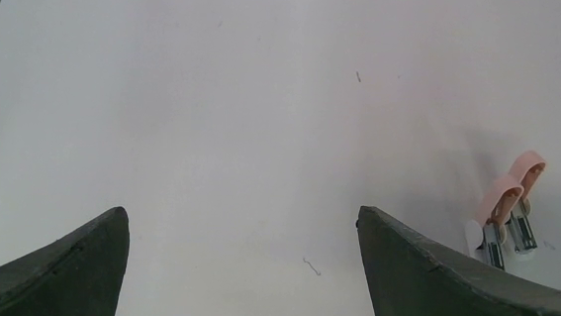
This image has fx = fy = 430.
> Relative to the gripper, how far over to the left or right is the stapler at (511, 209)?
I'd say 24.6 cm right.
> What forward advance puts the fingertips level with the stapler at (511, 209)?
Still 13.7 cm.
